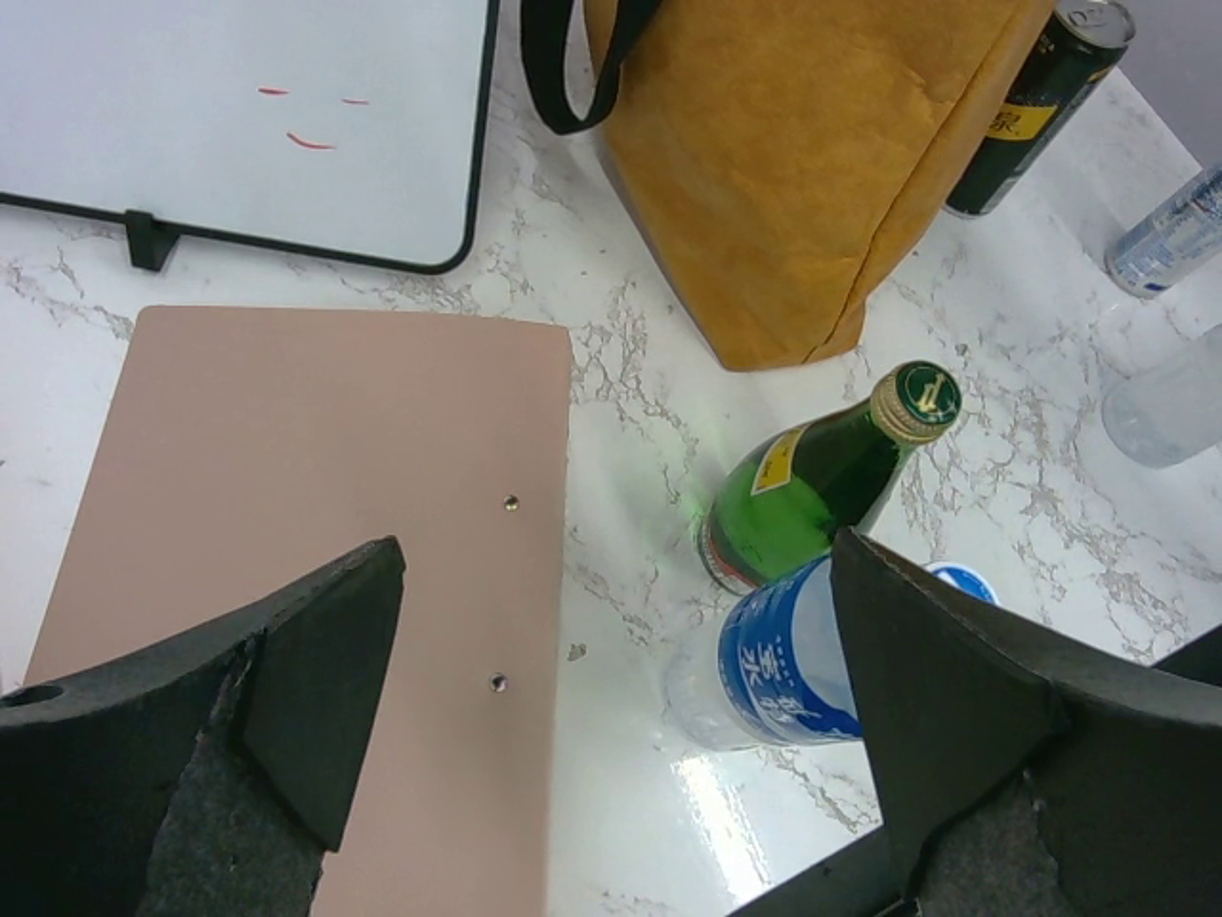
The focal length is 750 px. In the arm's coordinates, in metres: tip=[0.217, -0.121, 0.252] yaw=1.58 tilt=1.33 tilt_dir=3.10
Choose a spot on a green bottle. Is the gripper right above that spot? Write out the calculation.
Green bottle: pixel (821, 478)
Going straight down, the gripper lands at: (528, 706)
Offset right in the image ~ 0.105 m
Offset up in the image ~ 0.075 m
Image right, in the arm's axes = (cos(yaw), sin(yaw)) = (cos(1.58), sin(1.58)) = (-0.009, 1.000)
Image up, in the arm's axes = (-sin(yaw), cos(yaw)) = (-1.000, -0.009)
Move = offset right * image right + offset up * image up = 0.105 * (-0.009, 1.000) + 0.075 * (-1.000, -0.009) = (-0.076, 0.104) m
Target = tip + move = (0.217, -0.121) + (-0.076, 0.104) = (0.141, -0.017) m
Distance to move = sqrt((-0.076)**2 + 0.104**2) = 0.129 m
Lined up (within 0.02 m)? 0.129 >= 0.02, so no
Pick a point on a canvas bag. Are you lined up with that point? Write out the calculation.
Canvas bag: pixel (791, 138)
Going straight down, the gripper lands at: (528, 706)
Offset right in the image ~ 0.099 m
Offset up in the image ~ 0.235 m
Image right, in the arm's axes = (cos(yaw), sin(yaw)) = (cos(1.58), sin(1.58)) = (-0.009, 1.000)
Image up, in the arm's axes = (-sin(yaw), cos(yaw)) = (-1.000, -0.009)
Move = offset right * image right + offset up * image up = 0.099 * (-0.009, 1.000) + 0.235 * (-1.000, -0.009) = (-0.236, 0.097) m
Target = tip + move = (0.217, -0.121) + (-0.236, 0.097) = (-0.019, -0.024) m
Distance to move = sqrt((-0.236)**2 + 0.097**2) = 0.255 m
Lined up (within 0.02 m)? 0.255 >= 0.02, so no
